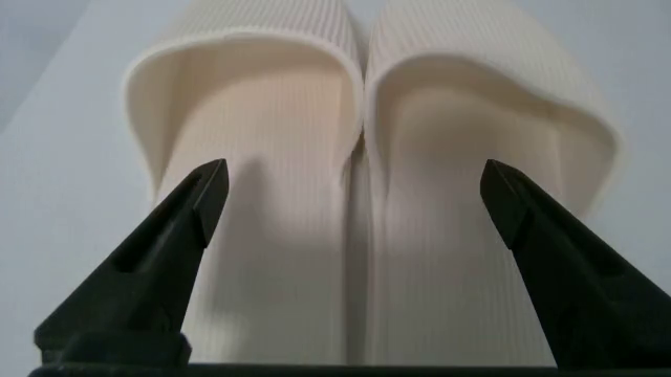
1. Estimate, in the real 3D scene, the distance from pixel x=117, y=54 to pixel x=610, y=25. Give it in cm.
31.8 centimeters.
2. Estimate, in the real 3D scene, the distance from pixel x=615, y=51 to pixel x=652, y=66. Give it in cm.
2.2 centimeters.
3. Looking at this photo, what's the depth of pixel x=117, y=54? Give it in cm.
22.5 centimeters.
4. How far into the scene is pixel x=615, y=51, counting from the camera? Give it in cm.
21.1 centimeters.
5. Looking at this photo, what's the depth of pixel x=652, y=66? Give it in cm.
20.7 centimeters.
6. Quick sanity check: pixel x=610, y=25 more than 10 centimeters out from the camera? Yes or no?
Yes.
